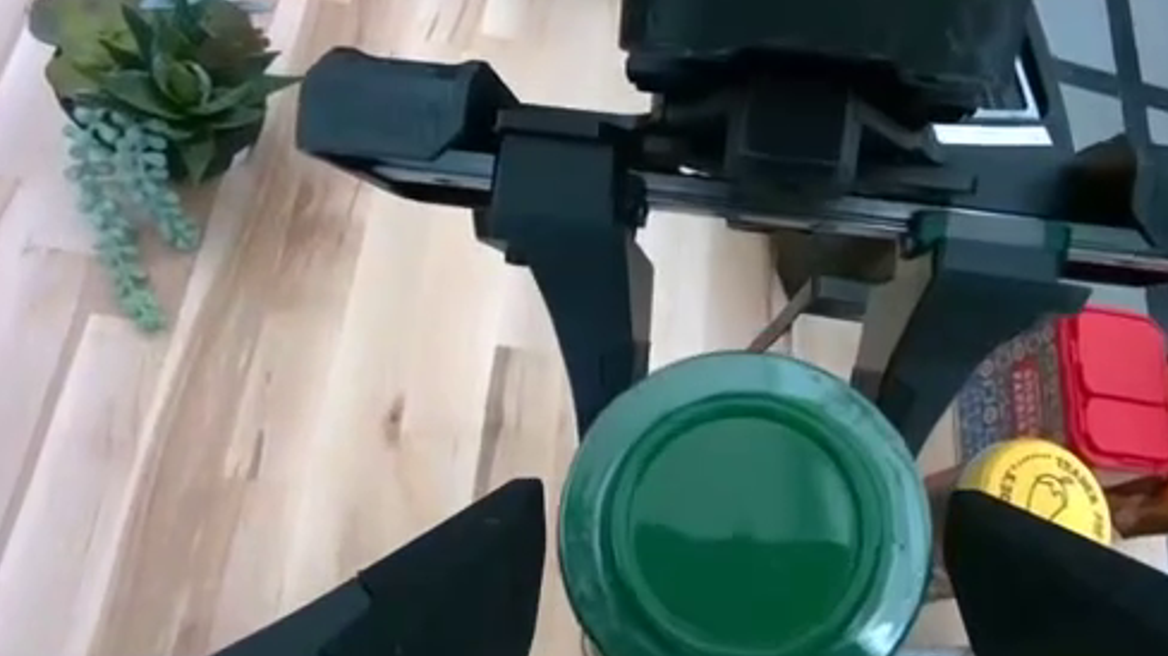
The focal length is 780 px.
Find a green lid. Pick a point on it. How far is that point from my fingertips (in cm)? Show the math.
Where the fingertips would meet: pixel (753, 518), depth ≈ 10.9 cm
Green lid: pixel (747, 513), depth ≈ 8.8 cm
Ahead = object depth - fingertip depth = 8.8 - 10.9 = -2.1 cm
Right of the fingertips ≈ -0.3 cm
Down from the fingertips ≈ -0.4 cm
Straight-line distance = √(ahead² + right² + down²) = √((-2.1)² + (-0.3)² + (-0.4)²) = 2.2 cm
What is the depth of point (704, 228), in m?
0.540
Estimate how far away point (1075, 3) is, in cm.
187.7
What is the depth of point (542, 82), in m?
0.546
